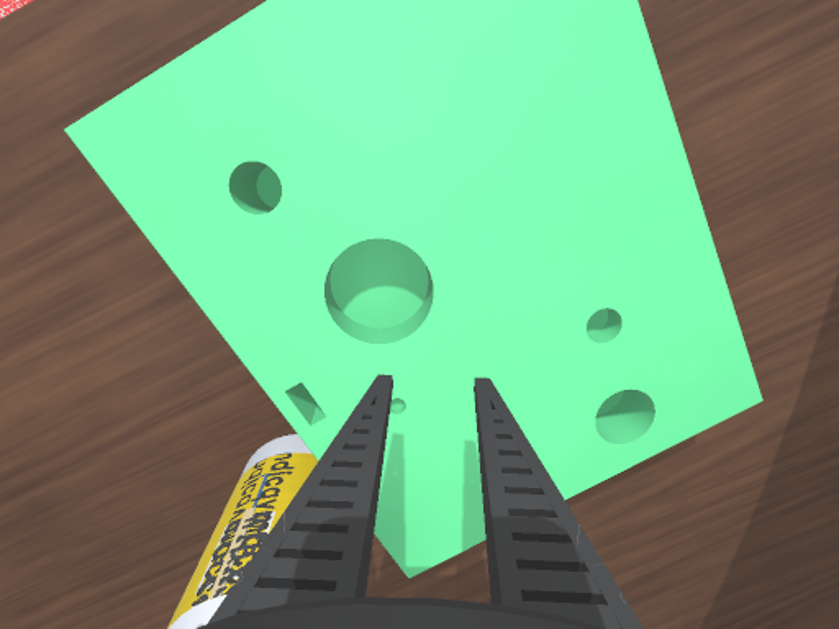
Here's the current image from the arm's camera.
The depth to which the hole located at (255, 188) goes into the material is 31 millimetres.
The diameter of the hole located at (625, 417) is 25 millimetres.
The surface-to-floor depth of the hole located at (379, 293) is 18 millimetres.
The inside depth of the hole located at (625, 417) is 23 millimetres.
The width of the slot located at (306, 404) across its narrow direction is 7 millimetres.
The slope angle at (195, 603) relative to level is 90 deg.
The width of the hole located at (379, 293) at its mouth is 38 millimetres.
